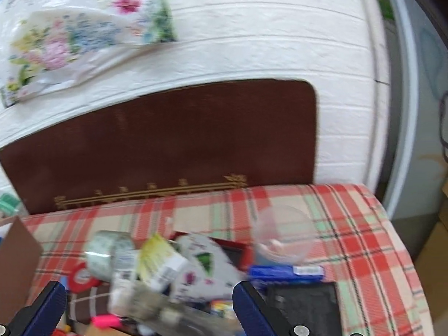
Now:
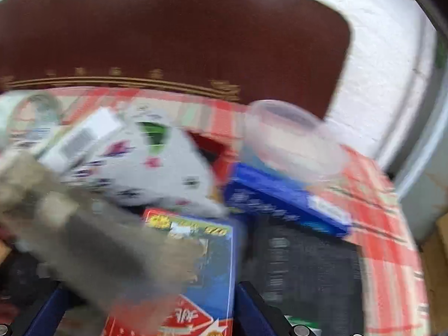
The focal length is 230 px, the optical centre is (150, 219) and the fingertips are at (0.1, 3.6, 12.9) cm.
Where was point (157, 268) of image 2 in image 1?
[223, 329]
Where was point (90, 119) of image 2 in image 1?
[169, 261]
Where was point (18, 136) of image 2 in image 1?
[115, 267]
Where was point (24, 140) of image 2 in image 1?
[121, 269]
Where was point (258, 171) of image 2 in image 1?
[263, 266]
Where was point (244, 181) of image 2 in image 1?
[256, 275]
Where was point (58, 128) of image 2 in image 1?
[136, 253]
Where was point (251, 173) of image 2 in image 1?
[259, 269]
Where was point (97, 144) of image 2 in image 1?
[175, 273]
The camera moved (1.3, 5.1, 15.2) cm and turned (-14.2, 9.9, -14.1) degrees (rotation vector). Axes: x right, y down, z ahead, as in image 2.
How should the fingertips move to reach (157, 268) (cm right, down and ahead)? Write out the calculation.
Match in image 1: (223, 329)
Lens distortion: too large to triangulate
Estimated depth ≈ 11.0 cm
Right of the camera = (x − centre x) × depth ÷ focal length = (157 − 150) × 11.0 ÷ 230 = 0.3 cm
Down from the camera = (y − centre y) × depth ÷ focal length = (268 − 219) × 11.0 ÷ 230 = 2.3 cm
Offset = (right, down, depth) − fingertips = (0.3, 2.3, 11.0) − (0.1, 3.6, 12.9) = (0.2, -1.3, -1.9) cm
Between the fingers? maybe
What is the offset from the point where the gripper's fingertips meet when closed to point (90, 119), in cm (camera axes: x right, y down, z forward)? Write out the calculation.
Match in image 1: (169, 261)
Lens distortion: too large to triangulate
Estimated depth ≈ 14.8 cm
Right of the camera ≈ -4.2 cm
Down from the camera ≈ -7.1 cm
Offset = (right, down, depth) − fingertips = (-4.2, -7.1, 14.8) − (0.1, 3.6, 12.9) = (-4.3, -10.7, 1.9) cm
Between the fingers? no
